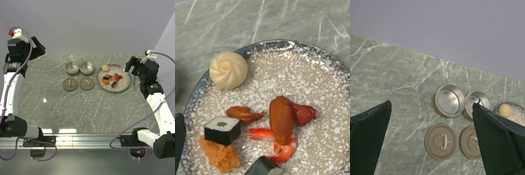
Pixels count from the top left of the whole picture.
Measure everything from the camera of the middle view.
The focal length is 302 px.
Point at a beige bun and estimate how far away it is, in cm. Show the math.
Location: (228, 69)
Edge pixels: (208, 70), (247, 70)
Size in pixels = 247 − 208 = 39 px
Real size ≈ 5.9 cm
Distance = focal length × real size / size in pixels = 302 × 5.9 / 39 = 45.7 cm
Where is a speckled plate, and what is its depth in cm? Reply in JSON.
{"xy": [327, 75], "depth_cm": 45.1}
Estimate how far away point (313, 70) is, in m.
0.46
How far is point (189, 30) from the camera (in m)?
0.56
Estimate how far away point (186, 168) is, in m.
0.43
